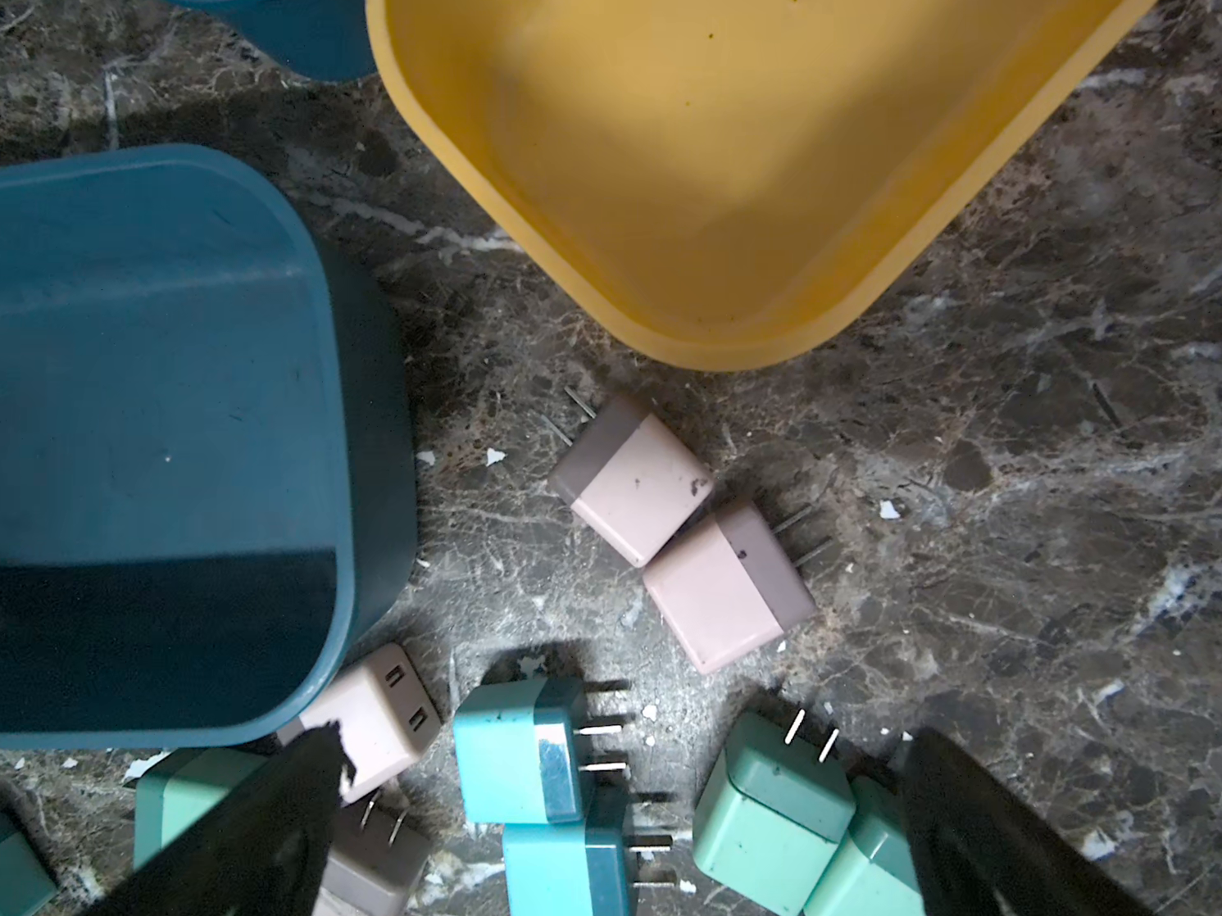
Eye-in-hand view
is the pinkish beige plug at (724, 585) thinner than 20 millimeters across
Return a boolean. False
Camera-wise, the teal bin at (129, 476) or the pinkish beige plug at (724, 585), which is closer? pinkish beige plug
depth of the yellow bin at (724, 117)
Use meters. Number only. 0.201
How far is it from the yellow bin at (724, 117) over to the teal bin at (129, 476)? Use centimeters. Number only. 27.9
